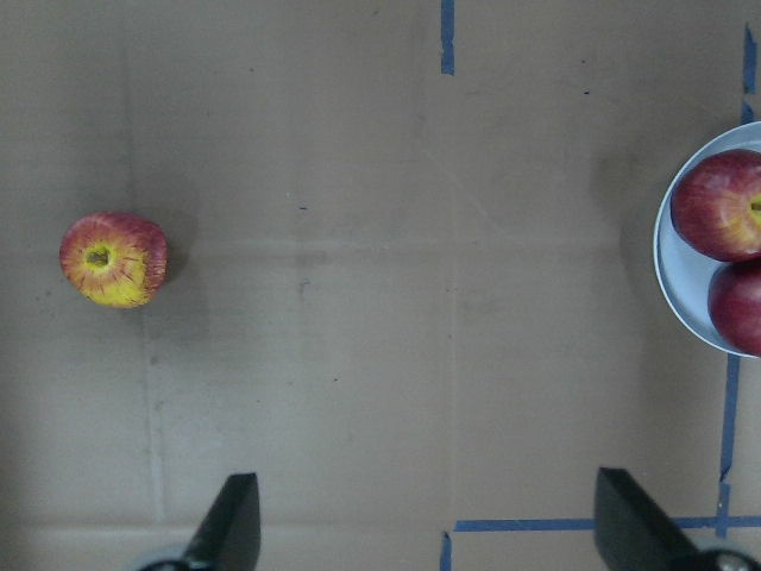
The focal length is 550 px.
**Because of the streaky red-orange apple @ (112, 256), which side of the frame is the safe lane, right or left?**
right

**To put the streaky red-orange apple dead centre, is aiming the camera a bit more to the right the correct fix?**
no

